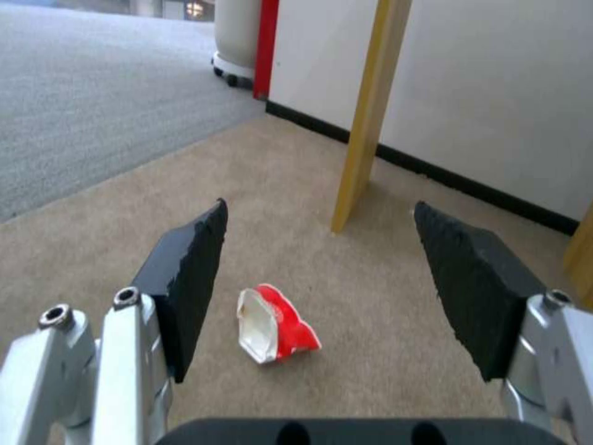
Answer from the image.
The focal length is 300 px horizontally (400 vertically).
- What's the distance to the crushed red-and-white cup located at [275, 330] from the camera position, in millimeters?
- 451mm, roughly.
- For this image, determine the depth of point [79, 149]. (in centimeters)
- Estimated at 85.5cm.
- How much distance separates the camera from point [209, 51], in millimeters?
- The camera is 2417mm from point [209, 51].
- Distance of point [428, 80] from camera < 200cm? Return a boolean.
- True
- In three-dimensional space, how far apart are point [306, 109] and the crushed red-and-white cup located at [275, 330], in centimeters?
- Around 108.2cm.
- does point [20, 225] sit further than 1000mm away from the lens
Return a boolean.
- False
